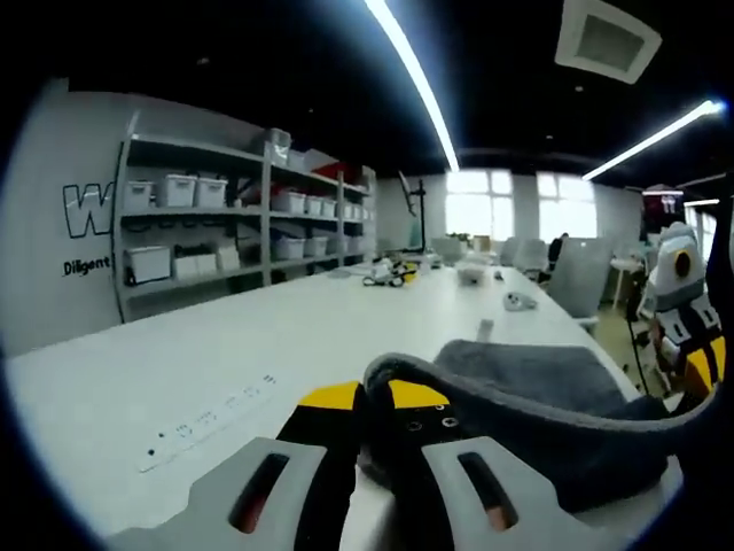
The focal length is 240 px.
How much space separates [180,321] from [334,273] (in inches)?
33.94

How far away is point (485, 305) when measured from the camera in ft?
2.346

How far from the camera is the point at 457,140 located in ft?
13.913

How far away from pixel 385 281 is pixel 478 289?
0.402 metres

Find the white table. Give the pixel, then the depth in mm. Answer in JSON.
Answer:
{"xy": [229, 356], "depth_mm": 392}

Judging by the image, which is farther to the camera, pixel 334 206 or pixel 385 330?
pixel 334 206

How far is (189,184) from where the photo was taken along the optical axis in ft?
4.649

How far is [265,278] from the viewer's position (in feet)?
7.703

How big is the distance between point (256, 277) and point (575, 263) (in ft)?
10.345

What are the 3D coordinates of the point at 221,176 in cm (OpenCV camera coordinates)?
(-173.8, -113.9, 227.7)

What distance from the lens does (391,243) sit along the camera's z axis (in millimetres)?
5824

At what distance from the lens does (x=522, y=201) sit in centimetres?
486.7

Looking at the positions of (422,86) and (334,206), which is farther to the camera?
(334,206)

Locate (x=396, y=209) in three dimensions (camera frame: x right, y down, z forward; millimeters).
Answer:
(610, -1588, 5819)

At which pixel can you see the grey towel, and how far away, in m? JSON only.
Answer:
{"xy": [539, 385], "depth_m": 0.271}

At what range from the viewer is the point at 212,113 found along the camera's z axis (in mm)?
1940

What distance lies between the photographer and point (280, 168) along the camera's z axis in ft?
7.992

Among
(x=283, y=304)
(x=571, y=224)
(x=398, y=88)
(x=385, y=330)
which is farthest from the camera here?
(x=571, y=224)

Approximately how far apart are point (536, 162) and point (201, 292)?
21.840 feet
